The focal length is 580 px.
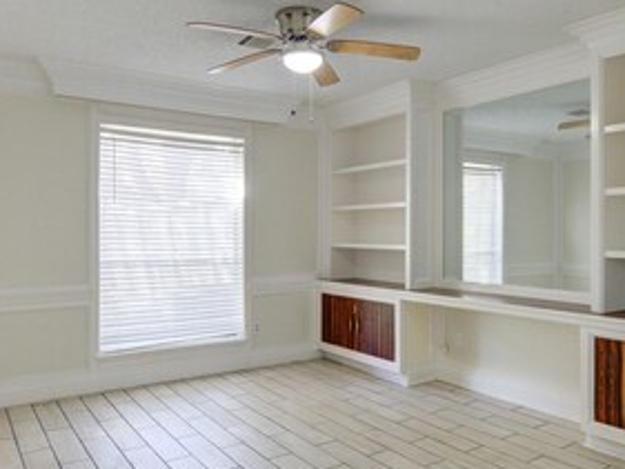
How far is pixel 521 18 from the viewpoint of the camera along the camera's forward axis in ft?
10.7

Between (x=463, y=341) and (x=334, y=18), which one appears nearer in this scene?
(x=334, y=18)

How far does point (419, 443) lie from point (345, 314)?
6.61 ft

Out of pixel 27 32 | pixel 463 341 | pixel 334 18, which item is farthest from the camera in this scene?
pixel 463 341

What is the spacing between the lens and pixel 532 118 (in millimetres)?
4189

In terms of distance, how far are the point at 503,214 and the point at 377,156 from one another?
5.45ft

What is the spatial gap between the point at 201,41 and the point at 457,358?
3128 mm

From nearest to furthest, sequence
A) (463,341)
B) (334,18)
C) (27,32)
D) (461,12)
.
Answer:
(334,18) → (461,12) → (27,32) → (463,341)

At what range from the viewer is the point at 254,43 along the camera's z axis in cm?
335

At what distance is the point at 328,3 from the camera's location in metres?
3.08

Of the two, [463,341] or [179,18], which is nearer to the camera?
[179,18]

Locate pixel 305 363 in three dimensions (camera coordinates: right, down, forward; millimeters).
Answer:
(-30, 1249, 5641)

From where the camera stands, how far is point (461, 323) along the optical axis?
4722 mm

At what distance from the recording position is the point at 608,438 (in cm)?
315

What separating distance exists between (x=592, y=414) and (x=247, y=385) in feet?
8.97

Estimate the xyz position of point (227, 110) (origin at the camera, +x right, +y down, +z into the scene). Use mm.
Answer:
(-703, -1088, 5176)

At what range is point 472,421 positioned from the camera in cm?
385

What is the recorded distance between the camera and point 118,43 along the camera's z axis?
392 cm

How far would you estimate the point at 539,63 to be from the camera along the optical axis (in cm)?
395

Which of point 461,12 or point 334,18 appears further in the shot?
point 461,12

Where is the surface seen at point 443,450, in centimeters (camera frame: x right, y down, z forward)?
(79, 127, 336)

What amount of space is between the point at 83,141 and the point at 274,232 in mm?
1825

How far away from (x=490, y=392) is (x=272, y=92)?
3144 mm
